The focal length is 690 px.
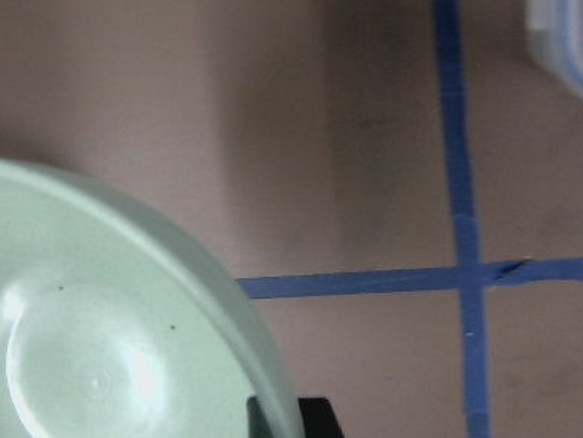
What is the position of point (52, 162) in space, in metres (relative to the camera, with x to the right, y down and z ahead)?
(-0.108, -0.026, 0.303)

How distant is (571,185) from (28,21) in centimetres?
23.7

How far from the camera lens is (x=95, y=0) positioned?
285 mm

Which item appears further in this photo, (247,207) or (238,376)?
(247,207)

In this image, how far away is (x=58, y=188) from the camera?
0.477ft

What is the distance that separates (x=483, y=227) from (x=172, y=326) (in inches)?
6.02

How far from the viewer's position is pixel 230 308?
144 millimetres

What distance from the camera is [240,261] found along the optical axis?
0.994 feet

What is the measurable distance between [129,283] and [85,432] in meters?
0.05

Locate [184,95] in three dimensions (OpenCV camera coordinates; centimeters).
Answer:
(-4.6, -5.3, 29.0)

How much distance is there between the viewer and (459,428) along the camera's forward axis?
0.31 metres

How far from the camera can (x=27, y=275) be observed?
188 millimetres

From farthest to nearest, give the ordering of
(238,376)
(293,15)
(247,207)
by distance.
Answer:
(247,207) > (293,15) > (238,376)

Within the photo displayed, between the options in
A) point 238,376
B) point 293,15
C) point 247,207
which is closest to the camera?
point 238,376

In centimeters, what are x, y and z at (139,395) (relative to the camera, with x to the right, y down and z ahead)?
(-4.4, 5.1, 19.9)

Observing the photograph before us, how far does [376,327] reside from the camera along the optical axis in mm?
303

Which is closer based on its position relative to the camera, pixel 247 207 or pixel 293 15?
pixel 293 15

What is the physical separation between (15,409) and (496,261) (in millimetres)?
193

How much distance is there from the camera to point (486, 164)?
28.2 centimetres

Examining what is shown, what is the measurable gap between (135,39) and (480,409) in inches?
8.55

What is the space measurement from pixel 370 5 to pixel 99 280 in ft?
0.52

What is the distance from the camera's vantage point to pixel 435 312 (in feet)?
0.98

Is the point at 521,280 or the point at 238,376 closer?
the point at 238,376
